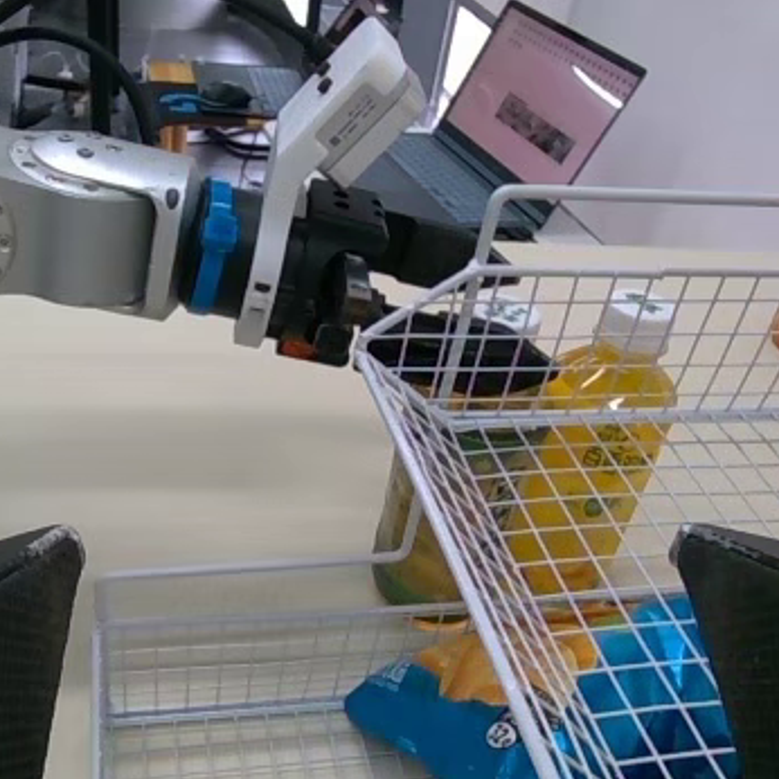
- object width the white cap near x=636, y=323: 3 centimetres
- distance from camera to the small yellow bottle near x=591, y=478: 36 centimetres
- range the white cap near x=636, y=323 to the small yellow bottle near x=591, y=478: 6 centimetres
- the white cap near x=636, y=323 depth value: 34 centimetres
